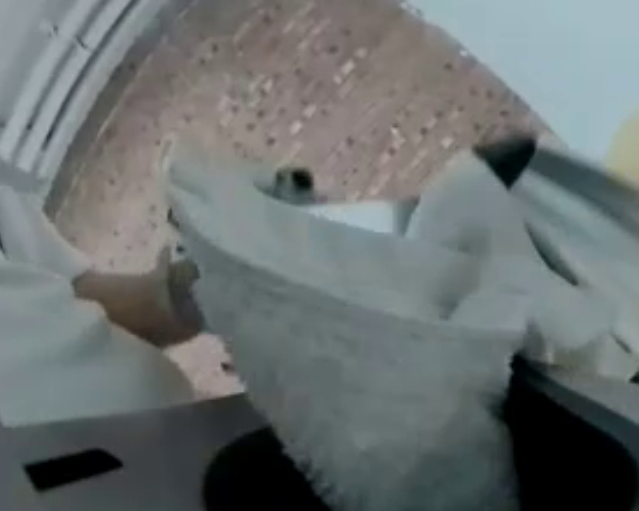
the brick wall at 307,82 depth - 154.2 cm
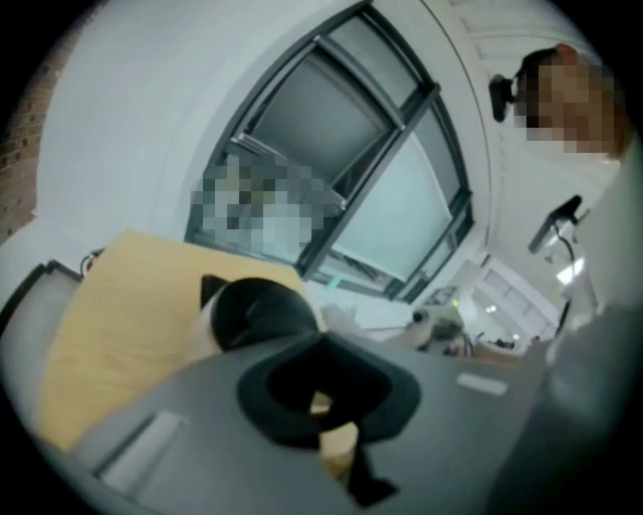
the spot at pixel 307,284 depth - 127.2 cm
